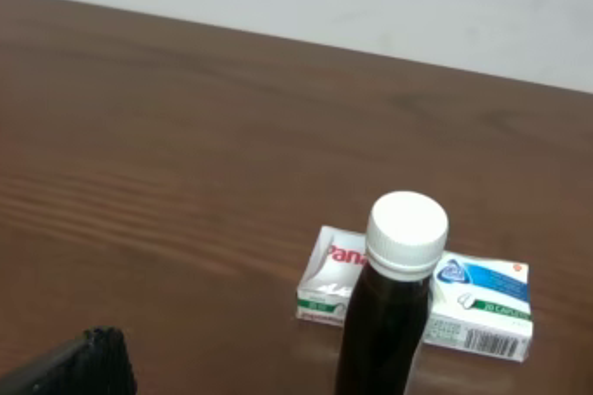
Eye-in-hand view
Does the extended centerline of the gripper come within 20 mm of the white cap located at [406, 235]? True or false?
False.
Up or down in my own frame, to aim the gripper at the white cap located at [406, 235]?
Down.
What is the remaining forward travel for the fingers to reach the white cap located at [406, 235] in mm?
Approximately 99 mm.
